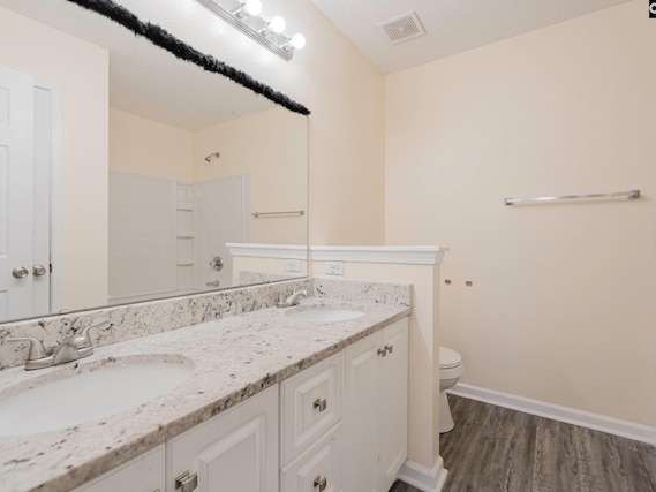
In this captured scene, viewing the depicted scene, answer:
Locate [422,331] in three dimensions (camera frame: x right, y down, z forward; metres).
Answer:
(0.44, 0.40, 1.58)

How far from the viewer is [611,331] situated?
6.80ft

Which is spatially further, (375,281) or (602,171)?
(602,171)

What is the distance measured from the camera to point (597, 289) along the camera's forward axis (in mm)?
2109

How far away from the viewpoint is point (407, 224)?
2744mm

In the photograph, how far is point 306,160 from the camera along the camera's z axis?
6.39 ft

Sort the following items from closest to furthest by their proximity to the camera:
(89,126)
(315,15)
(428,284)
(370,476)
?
(89,126)
(370,476)
(428,284)
(315,15)

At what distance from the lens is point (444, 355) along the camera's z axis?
2161 millimetres

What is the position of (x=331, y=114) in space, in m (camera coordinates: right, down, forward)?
(0.02, -0.84, 2.15)

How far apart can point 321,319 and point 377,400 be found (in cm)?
48

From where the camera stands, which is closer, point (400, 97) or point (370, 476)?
point (370, 476)

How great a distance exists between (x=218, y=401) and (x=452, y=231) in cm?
225

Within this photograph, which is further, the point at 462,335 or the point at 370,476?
the point at 462,335

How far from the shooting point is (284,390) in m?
0.85

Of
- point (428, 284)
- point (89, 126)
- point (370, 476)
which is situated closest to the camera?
point (89, 126)

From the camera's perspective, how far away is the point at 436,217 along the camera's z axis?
262 cm

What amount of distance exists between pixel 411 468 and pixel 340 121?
6.60ft

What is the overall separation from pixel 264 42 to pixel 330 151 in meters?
0.73

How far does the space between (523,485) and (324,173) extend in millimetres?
1891

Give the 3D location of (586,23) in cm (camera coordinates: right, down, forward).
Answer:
(158, -136, 213)

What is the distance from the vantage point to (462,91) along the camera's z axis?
2524 millimetres

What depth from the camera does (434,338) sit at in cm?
157

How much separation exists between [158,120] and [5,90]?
430mm
